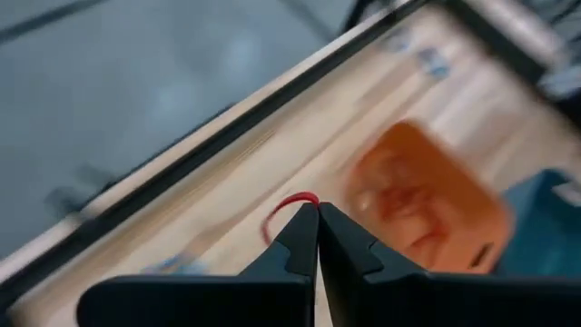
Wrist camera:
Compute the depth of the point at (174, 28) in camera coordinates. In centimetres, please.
153.0 cm
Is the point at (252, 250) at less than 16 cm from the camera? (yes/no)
No
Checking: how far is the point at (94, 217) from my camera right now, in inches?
13.5 in
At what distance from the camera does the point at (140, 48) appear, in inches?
56.8 in
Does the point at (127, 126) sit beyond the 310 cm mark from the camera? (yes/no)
No
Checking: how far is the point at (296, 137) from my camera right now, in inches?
17.8 in
